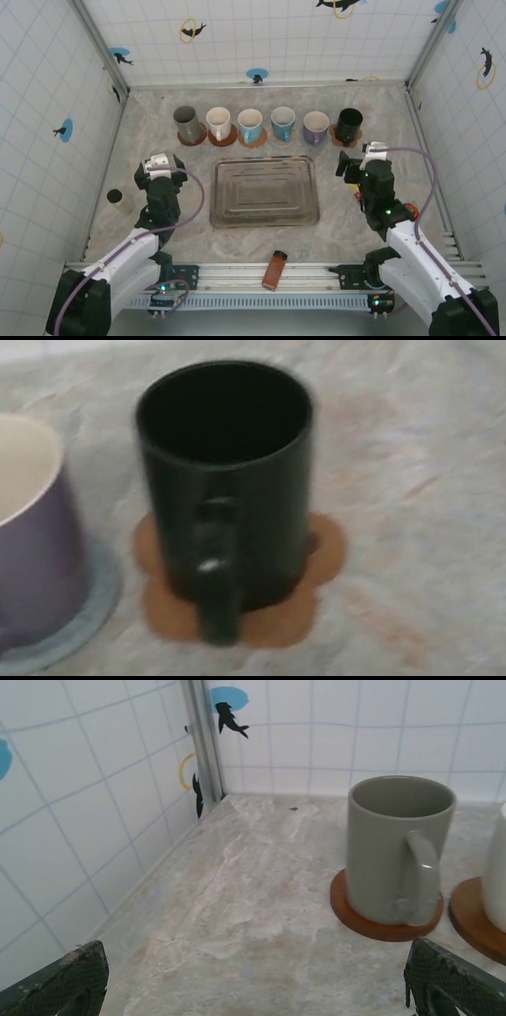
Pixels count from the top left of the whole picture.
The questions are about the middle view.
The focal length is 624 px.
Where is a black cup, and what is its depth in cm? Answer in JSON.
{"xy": [227, 483], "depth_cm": 24.8}
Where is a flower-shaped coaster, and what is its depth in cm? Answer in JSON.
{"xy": [290, 610], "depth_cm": 31.0}
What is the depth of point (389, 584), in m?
0.32
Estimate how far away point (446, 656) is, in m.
0.29
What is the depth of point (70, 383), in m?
0.50
